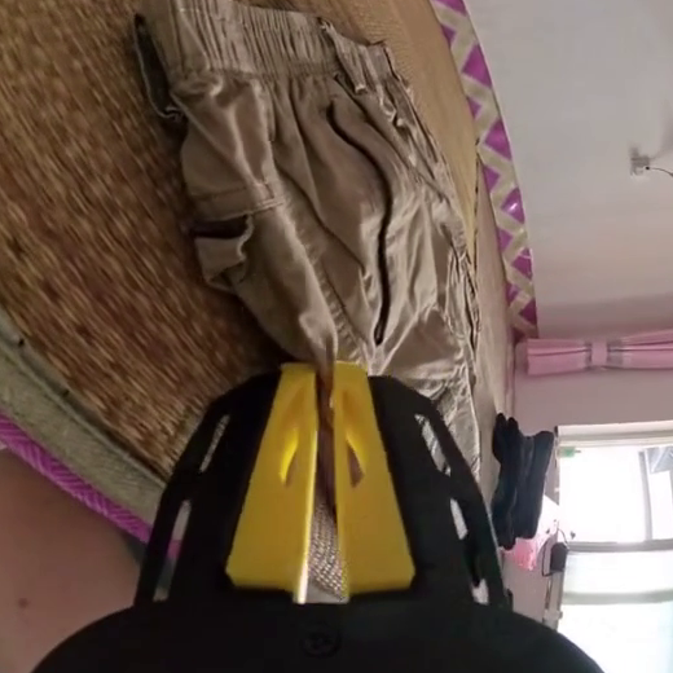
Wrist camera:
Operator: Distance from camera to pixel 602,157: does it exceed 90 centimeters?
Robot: Yes
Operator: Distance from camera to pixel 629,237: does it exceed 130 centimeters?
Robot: Yes
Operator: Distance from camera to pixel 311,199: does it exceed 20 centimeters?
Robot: Yes
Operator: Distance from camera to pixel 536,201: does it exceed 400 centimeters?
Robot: No
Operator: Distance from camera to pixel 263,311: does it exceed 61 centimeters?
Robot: No
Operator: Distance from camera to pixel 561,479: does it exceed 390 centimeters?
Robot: No
